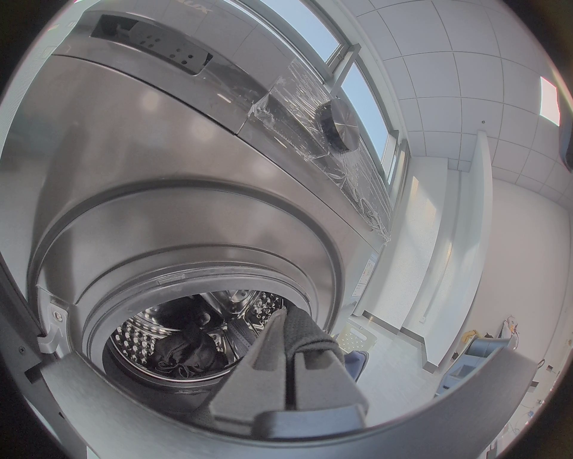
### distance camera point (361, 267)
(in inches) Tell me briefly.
Roughly 11.1 in from the viewpoint.

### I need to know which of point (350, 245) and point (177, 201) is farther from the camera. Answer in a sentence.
Point (350, 245) lies farther out.

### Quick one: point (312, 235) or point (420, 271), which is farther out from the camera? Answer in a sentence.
That's point (420, 271).

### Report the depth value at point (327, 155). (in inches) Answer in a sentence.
I'd estimate 5.7 in.

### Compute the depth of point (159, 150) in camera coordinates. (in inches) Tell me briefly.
2.8 in, roughly.

